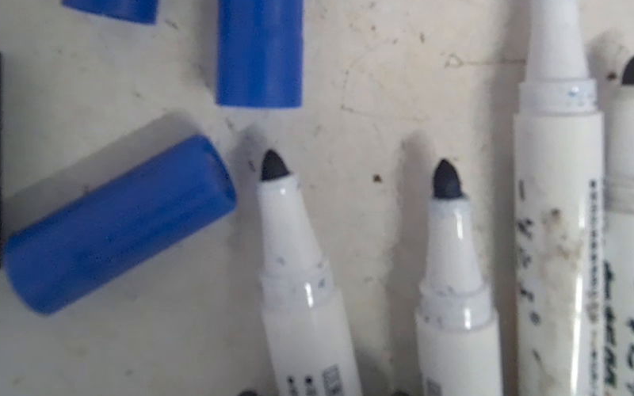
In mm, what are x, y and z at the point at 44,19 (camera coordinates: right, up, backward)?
(-45, 28, -87)

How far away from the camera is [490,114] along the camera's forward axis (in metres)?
0.093

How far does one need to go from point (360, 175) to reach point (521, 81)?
0.107 feet

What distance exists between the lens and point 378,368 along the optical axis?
4.07 inches

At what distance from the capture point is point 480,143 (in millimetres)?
94

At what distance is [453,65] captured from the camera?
9.1cm

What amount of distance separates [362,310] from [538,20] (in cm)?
5.6

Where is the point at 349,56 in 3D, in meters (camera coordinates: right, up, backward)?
(0.006, 0.023, -0.090)

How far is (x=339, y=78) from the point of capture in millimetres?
91

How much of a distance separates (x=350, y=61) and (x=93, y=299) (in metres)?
0.060

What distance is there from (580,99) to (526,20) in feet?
0.054

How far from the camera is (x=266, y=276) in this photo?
0.090 meters

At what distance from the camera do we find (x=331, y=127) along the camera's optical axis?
0.093 meters

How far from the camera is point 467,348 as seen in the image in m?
0.090

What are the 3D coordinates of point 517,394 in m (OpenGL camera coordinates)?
(0.038, -0.033, -0.105)

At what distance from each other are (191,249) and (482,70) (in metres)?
0.059

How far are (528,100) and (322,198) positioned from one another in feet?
0.126

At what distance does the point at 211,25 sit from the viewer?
8.8cm
